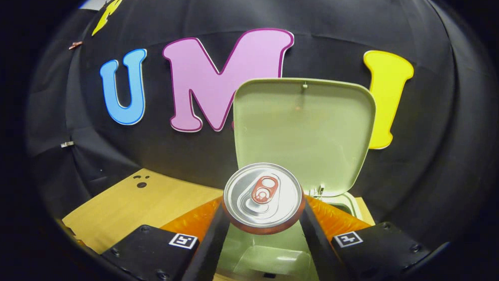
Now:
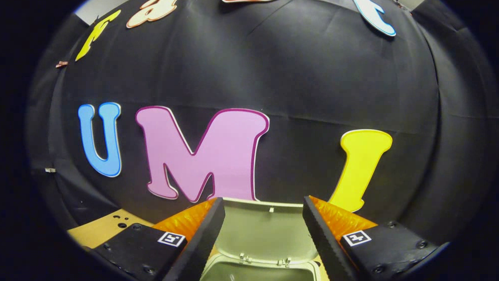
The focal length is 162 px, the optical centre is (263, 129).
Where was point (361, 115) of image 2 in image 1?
[378, 41]
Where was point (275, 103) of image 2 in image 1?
[297, 26]
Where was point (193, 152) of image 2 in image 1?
[220, 71]
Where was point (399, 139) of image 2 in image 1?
[420, 72]
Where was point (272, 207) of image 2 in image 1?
[306, 82]
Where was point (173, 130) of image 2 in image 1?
[200, 54]
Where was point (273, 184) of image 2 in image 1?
hidden
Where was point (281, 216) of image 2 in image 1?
[313, 96]
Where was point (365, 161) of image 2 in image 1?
[390, 81]
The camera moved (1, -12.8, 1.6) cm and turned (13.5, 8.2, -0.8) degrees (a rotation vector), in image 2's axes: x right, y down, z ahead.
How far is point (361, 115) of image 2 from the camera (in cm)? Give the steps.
In image 1: (378, 41)
Lens distortion: too large to triangulate
Depth by eye ≈ 32.1 cm
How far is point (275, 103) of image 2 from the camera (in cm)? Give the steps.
In image 1: (297, 26)
Lens distortion: too large to triangulate
Depth by eye ≈ 32.6 cm
